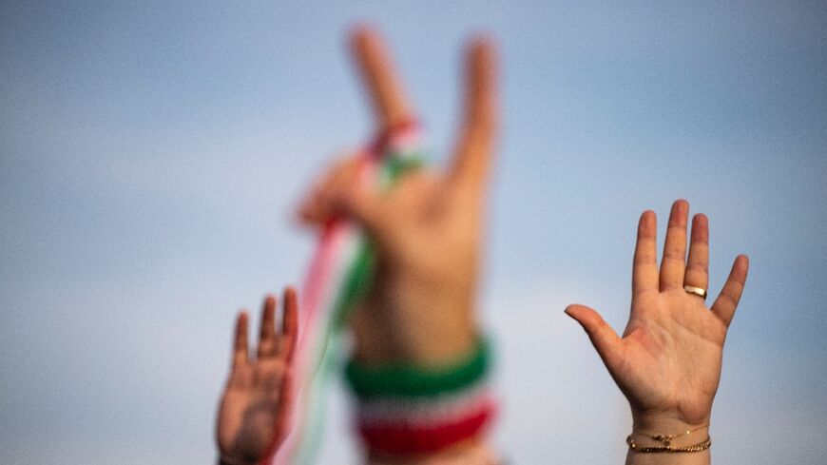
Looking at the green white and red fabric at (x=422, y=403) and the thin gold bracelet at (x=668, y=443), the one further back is the thin gold bracelet.
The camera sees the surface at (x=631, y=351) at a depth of 1.07 m.
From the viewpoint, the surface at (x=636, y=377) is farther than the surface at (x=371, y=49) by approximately 0.36 m.
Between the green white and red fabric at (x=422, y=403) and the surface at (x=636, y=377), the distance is 0.41 m.
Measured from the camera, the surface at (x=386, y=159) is 0.71 m away.
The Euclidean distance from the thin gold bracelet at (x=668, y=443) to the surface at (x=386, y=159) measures 0.44 m.
